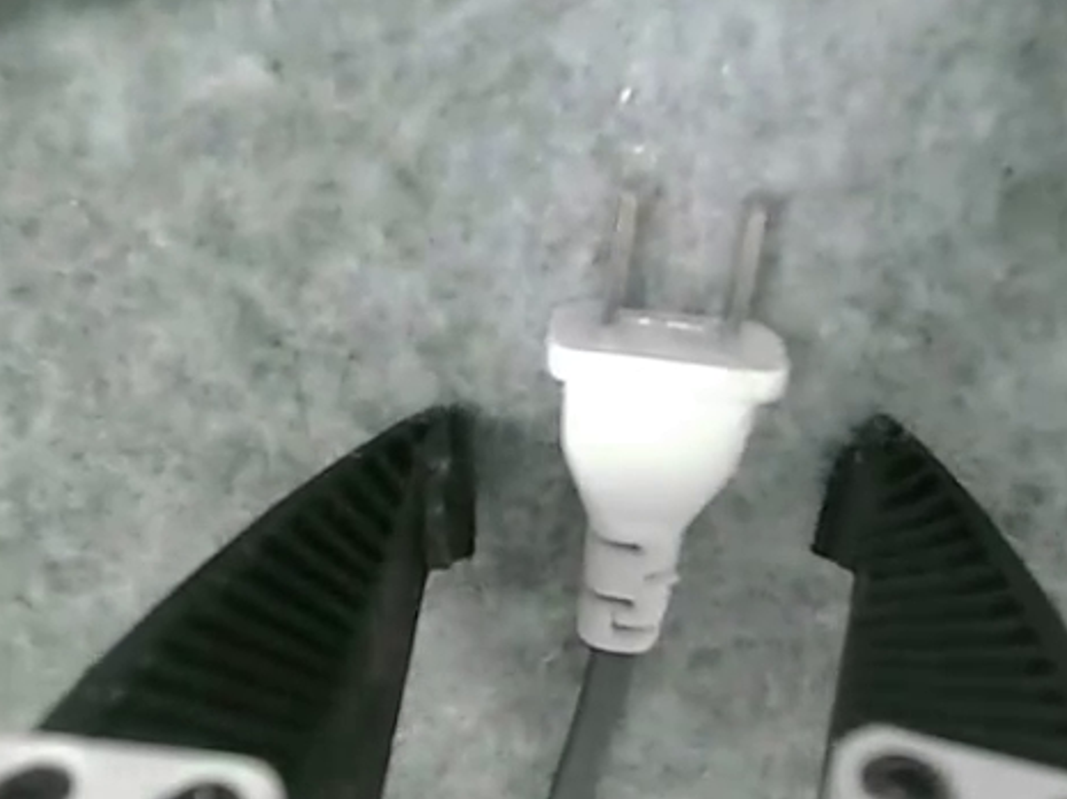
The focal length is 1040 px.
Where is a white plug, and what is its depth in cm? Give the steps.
Location: (664, 389)
Edge pixels: (563, 431), (755, 409)
Apparent span = √((755 − 563)² + (431 − 409)²) = 193 px
Actual span ≈ 2.3 cm
Depth = focal length × actual span / apparent span = 1040 × 2.3 / 193 = 12.4 cm
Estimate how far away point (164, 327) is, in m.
0.127
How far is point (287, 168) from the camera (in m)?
0.120
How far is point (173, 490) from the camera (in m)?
0.135
